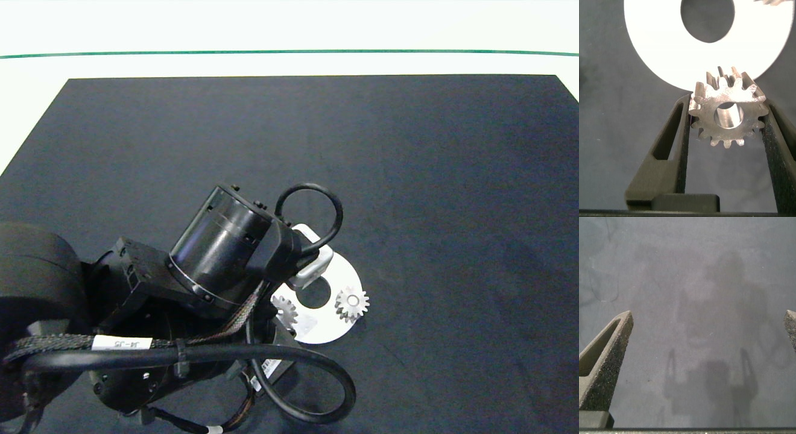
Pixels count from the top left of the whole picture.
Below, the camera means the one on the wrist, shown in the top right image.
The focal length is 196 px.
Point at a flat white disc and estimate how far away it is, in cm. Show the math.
Position in the image: (660, 54)
Endpoints: (633, 45), (784, 45)
Apparent size = 784 − 633 = 151 px
Physical size ≈ 13.2 cm
Depth = focal length × physical size / apparent size = 196 × 13.2 / 151 = 17.1 cm
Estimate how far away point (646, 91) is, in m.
0.187
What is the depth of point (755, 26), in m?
0.166
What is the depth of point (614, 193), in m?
0.215
